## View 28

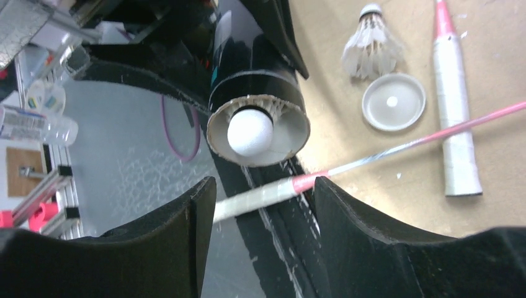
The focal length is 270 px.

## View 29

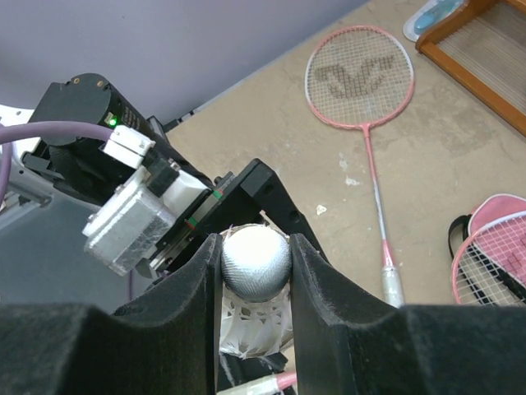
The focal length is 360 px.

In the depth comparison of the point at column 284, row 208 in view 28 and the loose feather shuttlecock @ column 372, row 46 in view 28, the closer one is the loose feather shuttlecock @ column 372, row 46 in view 28.
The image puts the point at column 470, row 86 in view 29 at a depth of 0.593 meters.
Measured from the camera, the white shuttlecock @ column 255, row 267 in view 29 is 0.119 meters away.
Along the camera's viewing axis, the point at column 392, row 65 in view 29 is 0.668 meters out.
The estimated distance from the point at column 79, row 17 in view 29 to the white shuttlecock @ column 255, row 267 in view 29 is 0.612 meters.
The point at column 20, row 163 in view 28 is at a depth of 2.219 meters.
